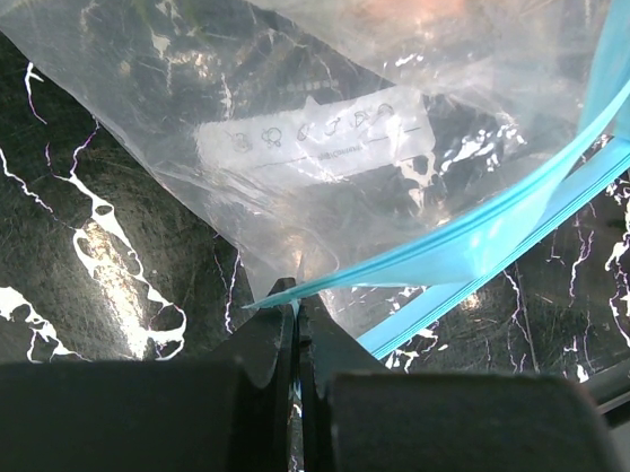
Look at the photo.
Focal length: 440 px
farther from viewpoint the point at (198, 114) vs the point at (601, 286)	point at (601, 286)
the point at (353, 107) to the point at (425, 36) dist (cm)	5.2
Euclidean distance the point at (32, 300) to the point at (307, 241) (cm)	13.4
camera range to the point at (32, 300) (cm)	20.1
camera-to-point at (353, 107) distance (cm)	22.4
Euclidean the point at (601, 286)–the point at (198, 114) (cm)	27.0
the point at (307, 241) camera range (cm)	22.8
